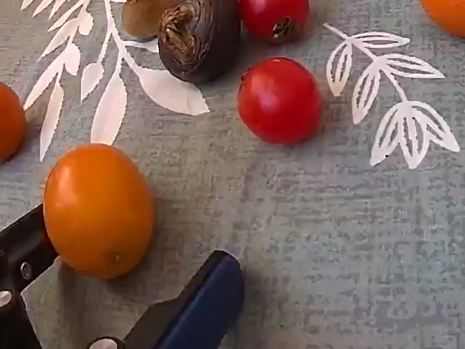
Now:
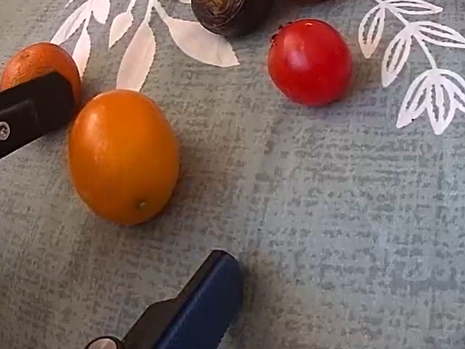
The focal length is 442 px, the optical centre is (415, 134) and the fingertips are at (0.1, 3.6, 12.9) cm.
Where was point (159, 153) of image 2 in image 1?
[134, 205]
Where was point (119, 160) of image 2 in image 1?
[94, 213]
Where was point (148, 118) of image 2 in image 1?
[122, 170]
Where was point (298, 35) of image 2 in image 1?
[266, 74]
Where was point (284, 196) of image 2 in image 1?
[262, 244]
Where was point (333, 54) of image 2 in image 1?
[302, 89]
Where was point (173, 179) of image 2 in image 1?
[150, 231]
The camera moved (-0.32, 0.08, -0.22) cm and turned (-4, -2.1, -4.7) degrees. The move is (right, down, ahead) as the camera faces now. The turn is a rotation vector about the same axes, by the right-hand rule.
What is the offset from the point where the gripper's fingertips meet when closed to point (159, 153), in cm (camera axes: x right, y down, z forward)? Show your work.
In image 1: (134, 205)
Lens distortion: too large to triangulate
Depth by eye ~ 11.0 cm
Right of the camera ~ -7.2 cm
Down from the camera ~ 0.6 cm
From the fingertips = (right, down, depth) - fingertips = (-7.2, 0.6, 11.0) - (0.1, 3.6, 12.9) = (-7.3, -3.0, -1.9) cm
Between the fingers? no
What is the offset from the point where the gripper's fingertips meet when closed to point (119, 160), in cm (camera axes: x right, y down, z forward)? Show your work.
In image 1: (94, 213)
Lens distortion: too large to triangulate
Depth by eye ~ 10.0 cm
Right of the camera ~ -8.0 cm
Down from the camera ~ 0.7 cm
From the fingertips = (right, down, depth) - fingertips = (-8.0, 0.7, 10.0) - (0.1, 3.6, 12.9) = (-8.1, -2.9, -2.9) cm
Between the fingers? no
